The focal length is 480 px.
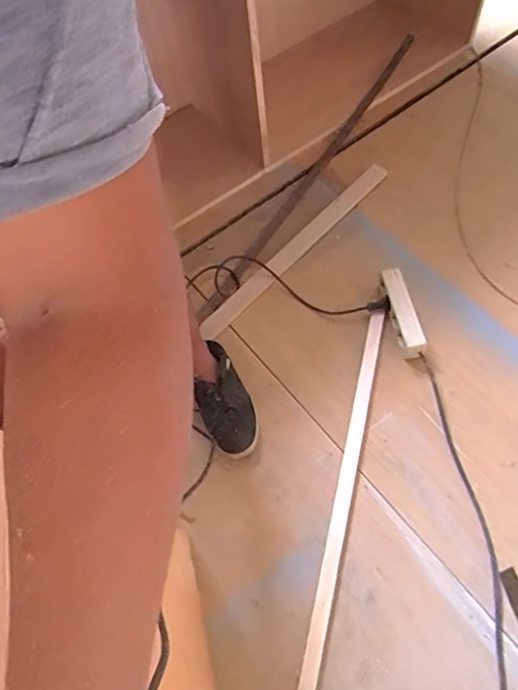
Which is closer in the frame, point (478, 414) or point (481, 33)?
point (478, 414)

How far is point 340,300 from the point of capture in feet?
3.669

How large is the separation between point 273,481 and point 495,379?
50.3 centimetres

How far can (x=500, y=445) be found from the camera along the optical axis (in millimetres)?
935

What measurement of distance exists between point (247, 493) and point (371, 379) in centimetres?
34.6

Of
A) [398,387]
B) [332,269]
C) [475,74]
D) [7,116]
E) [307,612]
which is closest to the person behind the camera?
[7,116]

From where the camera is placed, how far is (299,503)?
88.7 centimetres

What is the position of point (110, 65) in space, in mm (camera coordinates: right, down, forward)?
(-47, -89, 151)

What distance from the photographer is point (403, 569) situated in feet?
2.767

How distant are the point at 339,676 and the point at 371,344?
0.611m

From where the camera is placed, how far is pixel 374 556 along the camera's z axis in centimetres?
85.8

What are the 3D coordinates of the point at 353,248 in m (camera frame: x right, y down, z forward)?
(0.233, -0.240, 1.180)

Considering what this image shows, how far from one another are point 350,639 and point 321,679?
0.077 metres

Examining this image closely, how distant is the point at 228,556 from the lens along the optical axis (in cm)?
87.1

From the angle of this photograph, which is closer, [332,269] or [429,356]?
[429,356]

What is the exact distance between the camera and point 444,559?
0.845m

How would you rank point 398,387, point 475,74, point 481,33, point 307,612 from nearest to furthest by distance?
point 307,612
point 398,387
point 475,74
point 481,33

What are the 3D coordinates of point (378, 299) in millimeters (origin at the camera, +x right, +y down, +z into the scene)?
(269, -102, 1070)

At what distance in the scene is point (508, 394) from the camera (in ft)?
3.183

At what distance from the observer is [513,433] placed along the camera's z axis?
940 millimetres

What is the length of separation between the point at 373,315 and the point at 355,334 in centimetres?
5.9

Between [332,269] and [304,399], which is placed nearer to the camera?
[304,399]

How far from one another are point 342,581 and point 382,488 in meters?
0.182
